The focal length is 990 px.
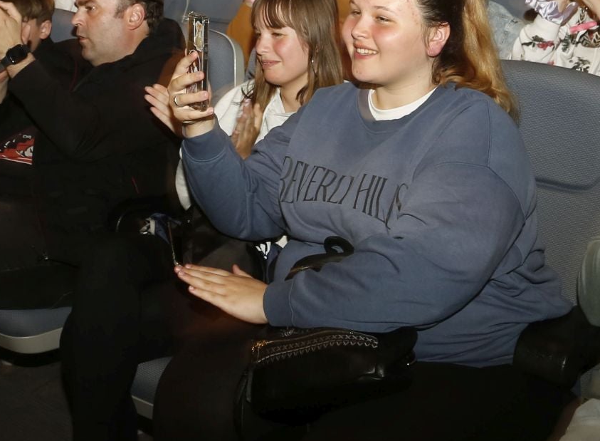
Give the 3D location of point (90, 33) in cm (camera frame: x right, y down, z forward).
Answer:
(-50, -45, 235)

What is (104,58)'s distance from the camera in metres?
2.39

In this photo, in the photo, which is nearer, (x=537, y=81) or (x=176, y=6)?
(x=537, y=81)

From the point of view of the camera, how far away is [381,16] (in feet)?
5.39

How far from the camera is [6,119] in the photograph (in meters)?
2.51

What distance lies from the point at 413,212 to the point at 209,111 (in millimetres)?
427

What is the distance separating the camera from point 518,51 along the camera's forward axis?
2.59 m

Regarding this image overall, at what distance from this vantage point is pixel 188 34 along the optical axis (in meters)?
1.71

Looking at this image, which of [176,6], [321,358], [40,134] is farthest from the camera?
[176,6]

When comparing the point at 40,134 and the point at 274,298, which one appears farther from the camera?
the point at 40,134

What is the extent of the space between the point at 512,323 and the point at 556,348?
0.12 meters

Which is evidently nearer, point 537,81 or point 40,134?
point 537,81

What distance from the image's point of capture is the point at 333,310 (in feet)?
5.04

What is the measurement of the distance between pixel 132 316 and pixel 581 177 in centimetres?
86

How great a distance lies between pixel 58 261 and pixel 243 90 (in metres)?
0.56

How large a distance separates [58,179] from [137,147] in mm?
178

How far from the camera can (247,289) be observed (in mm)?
1669

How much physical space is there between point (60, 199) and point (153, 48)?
0.43 meters

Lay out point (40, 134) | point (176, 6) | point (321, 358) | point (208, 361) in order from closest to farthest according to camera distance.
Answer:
1. point (321, 358)
2. point (208, 361)
3. point (40, 134)
4. point (176, 6)

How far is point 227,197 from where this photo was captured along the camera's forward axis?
182 cm

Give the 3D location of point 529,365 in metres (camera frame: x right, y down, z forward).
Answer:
(0.35, 0.22, 1.53)

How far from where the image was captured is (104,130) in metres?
2.14

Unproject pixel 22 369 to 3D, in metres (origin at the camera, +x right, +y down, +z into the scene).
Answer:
(-0.73, 0.38, 2.70)
